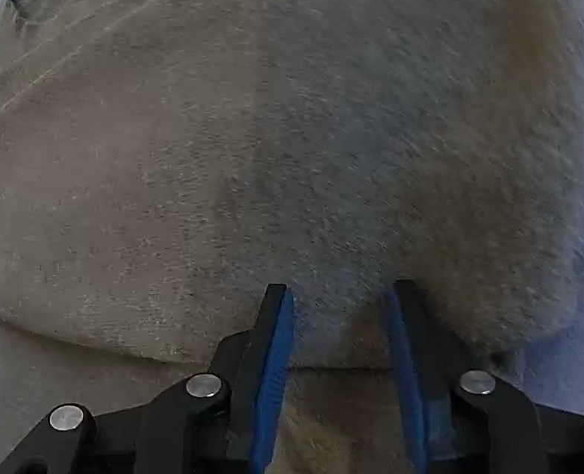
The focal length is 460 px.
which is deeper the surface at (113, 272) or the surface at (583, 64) The surface at (113, 272)
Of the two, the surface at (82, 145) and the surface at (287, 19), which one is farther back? The surface at (82, 145)
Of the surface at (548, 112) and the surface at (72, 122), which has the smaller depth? The surface at (548, 112)
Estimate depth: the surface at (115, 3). Approx. 7.6 inches
